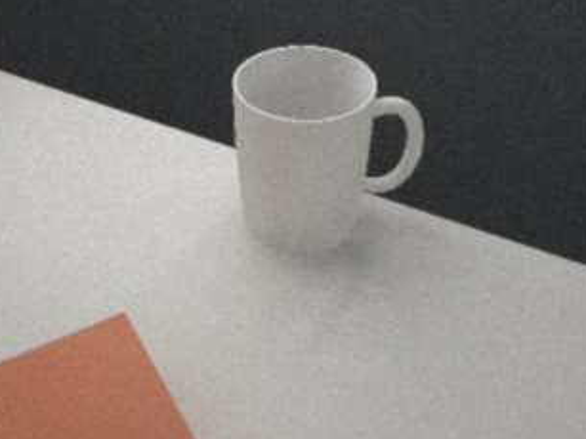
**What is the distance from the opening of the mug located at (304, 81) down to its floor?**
10.0 centimeters

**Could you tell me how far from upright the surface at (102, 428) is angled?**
90°

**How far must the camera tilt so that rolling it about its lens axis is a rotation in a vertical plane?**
42°

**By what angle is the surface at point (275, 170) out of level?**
89°

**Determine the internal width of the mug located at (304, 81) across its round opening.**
8.4 centimeters

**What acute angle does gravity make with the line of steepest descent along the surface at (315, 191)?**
2°

